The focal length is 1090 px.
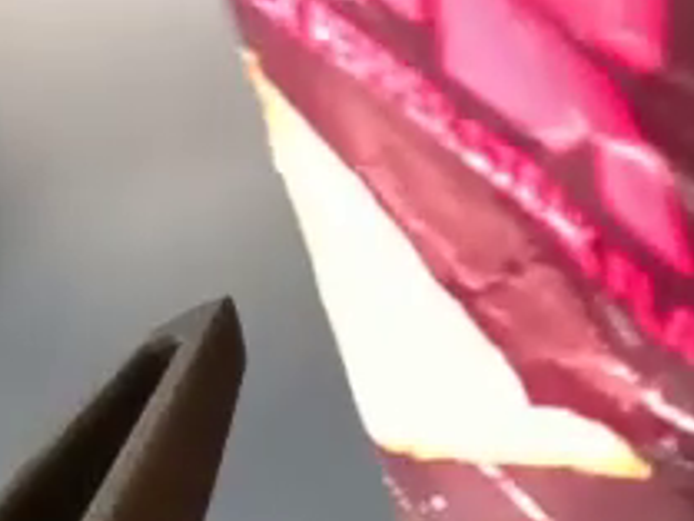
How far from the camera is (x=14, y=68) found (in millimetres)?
268

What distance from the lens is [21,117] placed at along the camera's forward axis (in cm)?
25.5

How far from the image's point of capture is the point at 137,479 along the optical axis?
9.8cm

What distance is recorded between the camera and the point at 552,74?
0.149 ft

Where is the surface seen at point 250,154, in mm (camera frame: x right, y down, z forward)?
(-18, -21, 230)

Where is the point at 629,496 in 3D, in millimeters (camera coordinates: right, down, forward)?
(16, 13, 59)

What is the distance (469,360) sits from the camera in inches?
2.42

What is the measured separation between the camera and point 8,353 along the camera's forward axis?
21.3cm

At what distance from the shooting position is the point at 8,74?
0.266 m

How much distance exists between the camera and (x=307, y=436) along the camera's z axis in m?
0.188

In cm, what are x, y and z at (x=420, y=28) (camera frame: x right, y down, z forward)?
(0.4, -1.0, 5.1)

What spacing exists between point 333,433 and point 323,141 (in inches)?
5.11

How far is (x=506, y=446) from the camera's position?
0.065m
